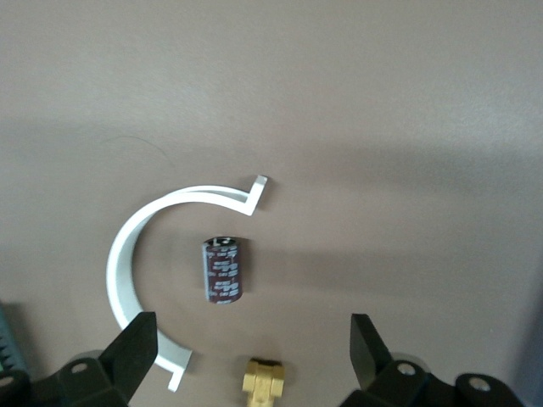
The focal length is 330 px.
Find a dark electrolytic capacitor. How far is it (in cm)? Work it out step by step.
Location: (221, 250)
Endpoints: (219, 236), (224, 302)
Apparent size = √((224 − 219)² + (302 − 236)²) = 66 px
Real size ≈ 5.1 cm
Distance = focal length × real size ÷ apparent size = 330 × 5.1 ÷ 66 = 25.5 cm
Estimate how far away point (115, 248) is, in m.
0.256
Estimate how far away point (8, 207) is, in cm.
28.0
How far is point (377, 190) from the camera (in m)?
0.253
